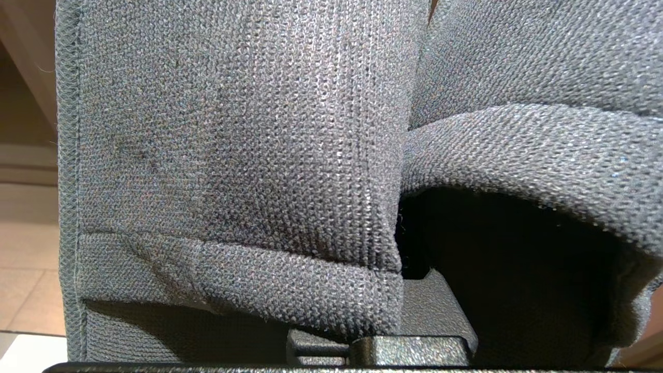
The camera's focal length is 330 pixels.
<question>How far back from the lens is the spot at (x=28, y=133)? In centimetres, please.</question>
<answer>93.4 centimetres.</answer>
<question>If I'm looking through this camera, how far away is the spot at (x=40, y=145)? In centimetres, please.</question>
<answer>90.7 centimetres.</answer>
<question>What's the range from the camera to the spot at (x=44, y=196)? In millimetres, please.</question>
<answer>885 millimetres.</answer>
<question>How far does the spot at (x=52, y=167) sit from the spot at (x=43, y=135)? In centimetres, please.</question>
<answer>14.1 centimetres.</answer>
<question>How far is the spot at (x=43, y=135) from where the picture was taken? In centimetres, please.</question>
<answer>93.3 centimetres.</answer>
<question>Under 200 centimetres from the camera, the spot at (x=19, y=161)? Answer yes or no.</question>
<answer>Yes.</answer>
